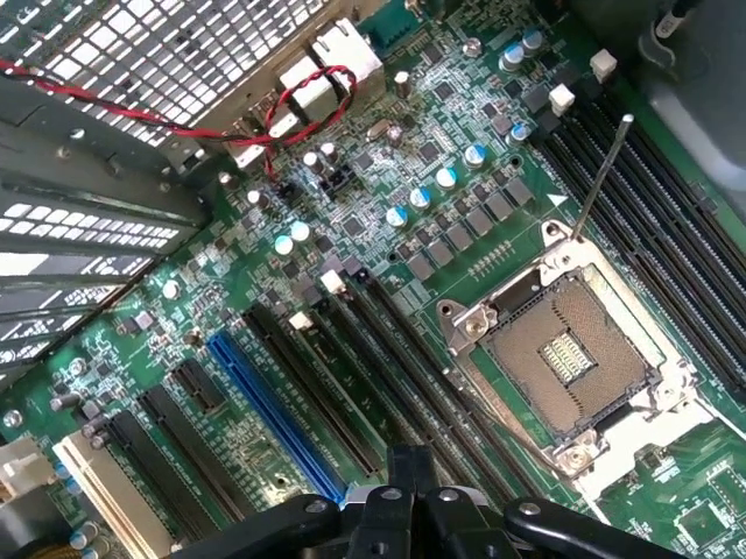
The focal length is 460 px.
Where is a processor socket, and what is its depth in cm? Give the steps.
Pixel: (571, 351)
Opposite edges: (493, 415), (646, 308)
Size in pixels = sqrt((646 - 493)^2 + (415 - 308)^2) = 187 px
True size: about 7.9 cm
Depth = focal length * true size / size in pixels = 460 * 7.9 / 187 = 19.4 cm
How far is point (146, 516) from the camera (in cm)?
20.6
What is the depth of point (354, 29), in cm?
17.1
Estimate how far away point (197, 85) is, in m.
0.15
